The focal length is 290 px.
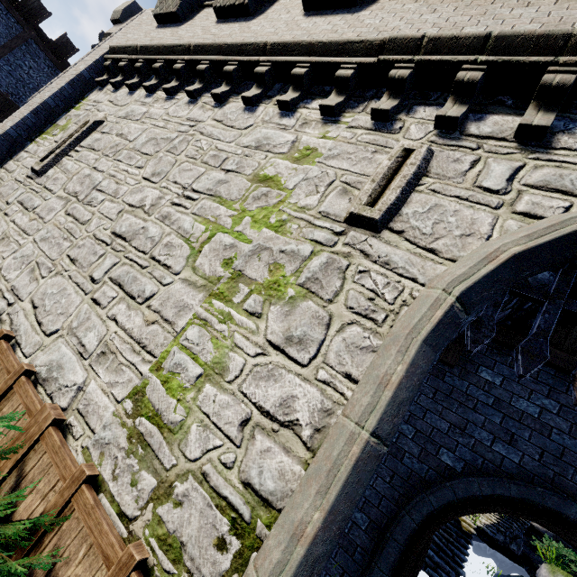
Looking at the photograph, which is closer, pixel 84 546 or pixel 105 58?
pixel 84 546

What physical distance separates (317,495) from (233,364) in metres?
1.54

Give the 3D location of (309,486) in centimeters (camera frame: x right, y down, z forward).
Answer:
(18, 164, 239)

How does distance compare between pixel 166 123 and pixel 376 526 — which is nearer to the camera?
pixel 376 526

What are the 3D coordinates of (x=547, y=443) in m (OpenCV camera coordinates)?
(3.69, 2.20, 4.11)

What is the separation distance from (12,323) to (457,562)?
48.9ft

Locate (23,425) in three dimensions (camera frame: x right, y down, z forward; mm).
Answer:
(-3275, 1701, 3570)

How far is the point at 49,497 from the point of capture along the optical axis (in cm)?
303

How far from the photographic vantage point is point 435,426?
4.58 metres

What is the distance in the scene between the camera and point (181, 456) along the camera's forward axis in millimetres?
2980

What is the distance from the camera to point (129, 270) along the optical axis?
184 inches

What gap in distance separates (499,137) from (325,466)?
4451mm

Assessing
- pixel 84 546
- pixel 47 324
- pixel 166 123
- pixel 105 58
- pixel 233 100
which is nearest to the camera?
pixel 84 546

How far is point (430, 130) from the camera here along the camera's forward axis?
4199 mm

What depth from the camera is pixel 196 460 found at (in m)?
2.92

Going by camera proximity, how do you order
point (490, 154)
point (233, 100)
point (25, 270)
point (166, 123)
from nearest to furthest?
point (490, 154), point (25, 270), point (233, 100), point (166, 123)

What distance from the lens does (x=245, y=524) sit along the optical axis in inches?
100.0

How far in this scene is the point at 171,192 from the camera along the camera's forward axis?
542 cm

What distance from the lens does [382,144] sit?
434cm

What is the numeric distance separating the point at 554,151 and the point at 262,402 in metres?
4.46

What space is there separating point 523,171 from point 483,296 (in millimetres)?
1847

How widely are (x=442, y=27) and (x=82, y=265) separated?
710 centimetres
